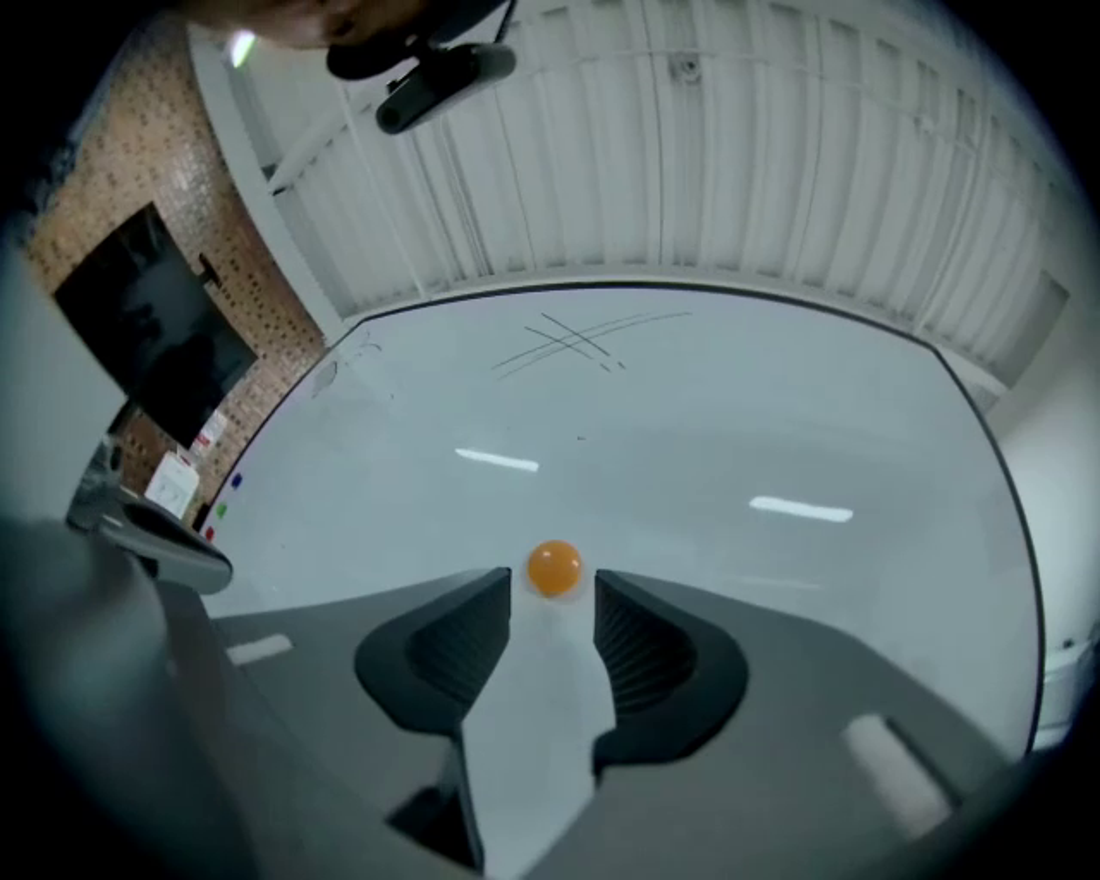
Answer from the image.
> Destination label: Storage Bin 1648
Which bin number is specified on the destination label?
Storage Bin 1648.
> is the magnet at (554, 569) over 6 centimeters wide
nope
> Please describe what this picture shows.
A fisheye view shows a gripper with two dark, ridged fingers positioned near a small orange ball in front of a whiteboard bearing a few dark lines, with a black screen on a tiled wall to the left.
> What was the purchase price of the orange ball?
The price of the ball cannot be determined from the photo.
